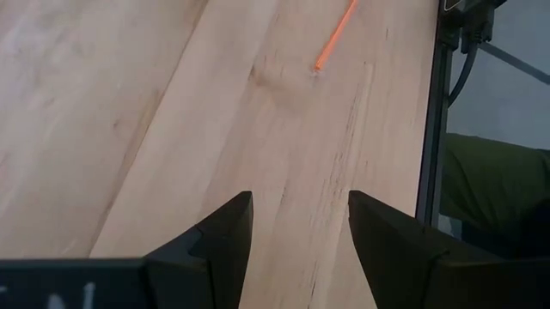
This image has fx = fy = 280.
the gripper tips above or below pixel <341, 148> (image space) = Below.
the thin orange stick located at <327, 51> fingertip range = 0.158 m.
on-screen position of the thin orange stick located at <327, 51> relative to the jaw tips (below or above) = Above.
